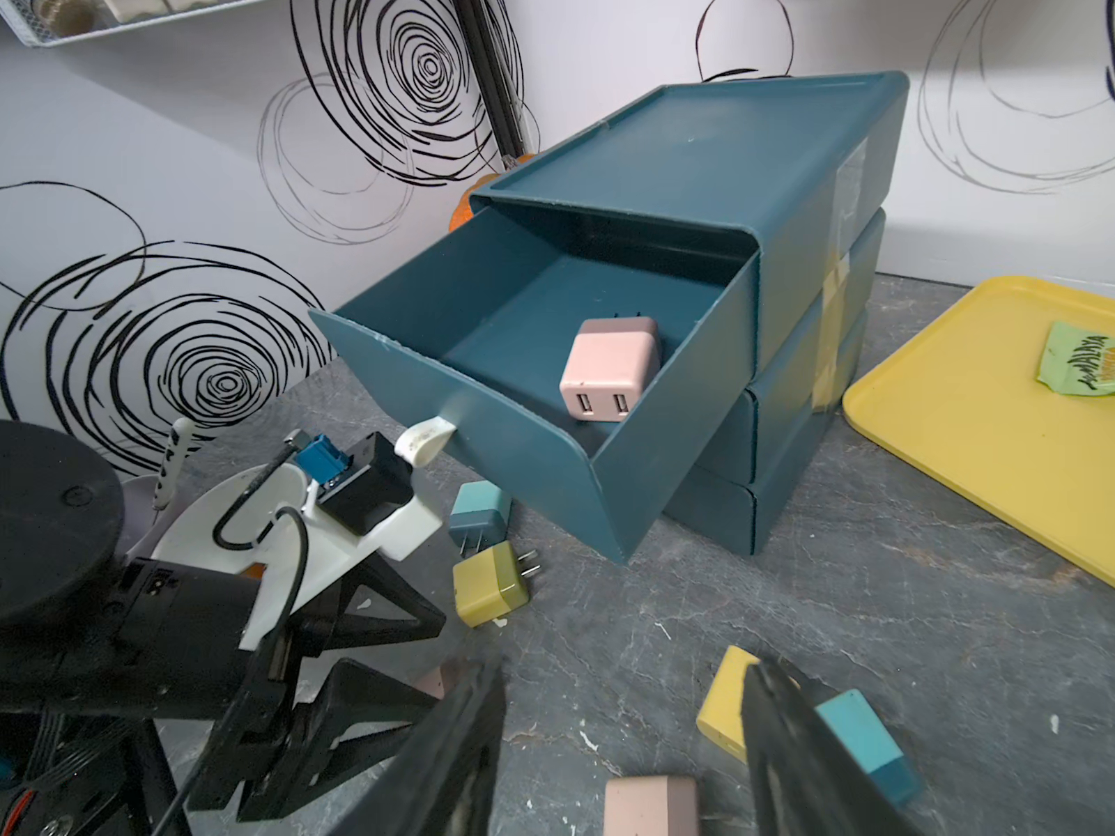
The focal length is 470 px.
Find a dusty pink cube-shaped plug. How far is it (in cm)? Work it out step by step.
Location: (610, 373)
Endpoints: (610, 318), (610, 421)
Apparent size = 421 - 318 = 103 px
Physical size ≈ 4.9 cm
Depth = focal length * physical size / apparent size = 470 * 4.9 / 103 = 22.4 cm
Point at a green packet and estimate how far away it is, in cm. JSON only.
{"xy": [1088, 364], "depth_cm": 38.1}
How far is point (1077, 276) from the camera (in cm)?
46.4
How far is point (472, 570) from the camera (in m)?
0.34
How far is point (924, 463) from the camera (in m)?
0.35
